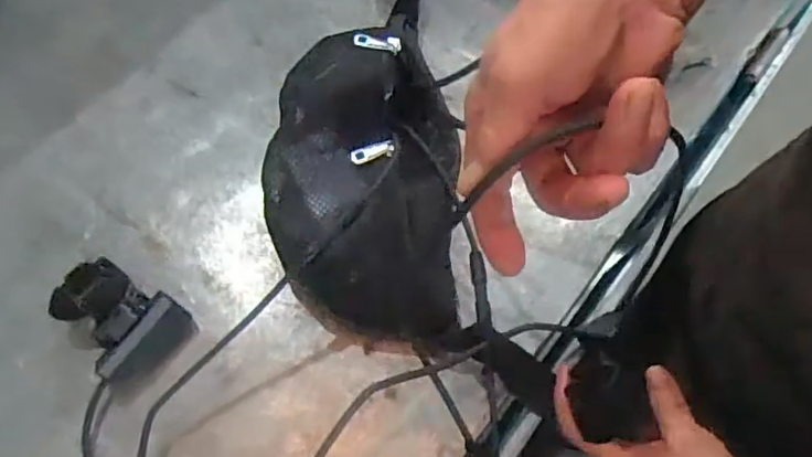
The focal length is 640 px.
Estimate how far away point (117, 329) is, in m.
0.446
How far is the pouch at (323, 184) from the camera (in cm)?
50.0
